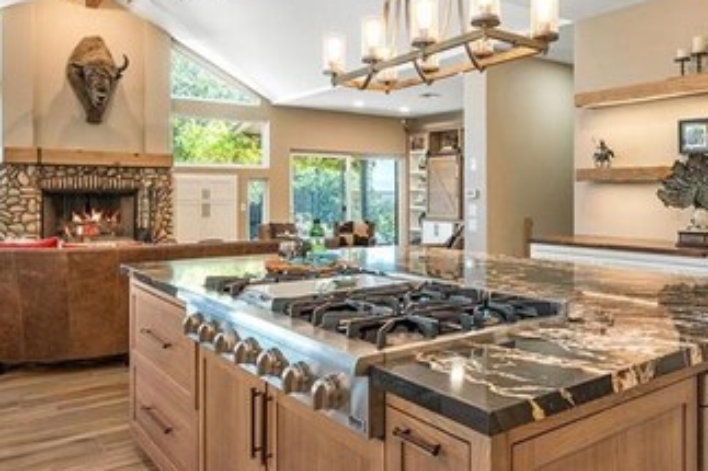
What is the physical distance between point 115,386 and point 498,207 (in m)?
3.55

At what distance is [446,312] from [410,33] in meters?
1.45

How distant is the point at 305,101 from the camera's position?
32.4 ft

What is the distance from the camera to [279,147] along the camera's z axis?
10308 millimetres

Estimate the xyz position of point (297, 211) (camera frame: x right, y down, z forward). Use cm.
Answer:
(-87, -43, 1080)

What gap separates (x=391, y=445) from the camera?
1300 mm

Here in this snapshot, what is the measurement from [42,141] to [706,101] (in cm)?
794

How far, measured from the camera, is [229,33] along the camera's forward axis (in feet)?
28.0

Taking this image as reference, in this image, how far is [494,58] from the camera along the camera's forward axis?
270 cm

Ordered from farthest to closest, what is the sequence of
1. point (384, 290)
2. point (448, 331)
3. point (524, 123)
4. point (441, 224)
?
point (441, 224) > point (524, 123) > point (384, 290) > point (448, 331)

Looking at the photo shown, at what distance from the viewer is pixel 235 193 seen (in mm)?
10130

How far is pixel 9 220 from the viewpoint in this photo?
869cm

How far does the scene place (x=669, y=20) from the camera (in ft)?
13.7

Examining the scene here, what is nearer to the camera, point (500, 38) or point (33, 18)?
point (500, 38)

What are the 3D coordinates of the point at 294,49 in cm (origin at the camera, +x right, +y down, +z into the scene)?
(-69, -233, 795)

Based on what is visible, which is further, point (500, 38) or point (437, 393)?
point (500, 38)

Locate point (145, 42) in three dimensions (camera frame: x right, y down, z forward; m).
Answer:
(-2.86, -2.76, 9.39)

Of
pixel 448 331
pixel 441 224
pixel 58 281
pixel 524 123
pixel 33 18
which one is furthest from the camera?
pixel 441 224

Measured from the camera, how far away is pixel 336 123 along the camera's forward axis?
35.3 ft

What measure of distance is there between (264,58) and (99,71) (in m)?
2.12

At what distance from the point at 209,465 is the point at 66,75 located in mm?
7916

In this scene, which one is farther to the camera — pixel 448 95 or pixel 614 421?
pixel 448 95

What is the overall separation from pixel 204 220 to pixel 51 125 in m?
2.32
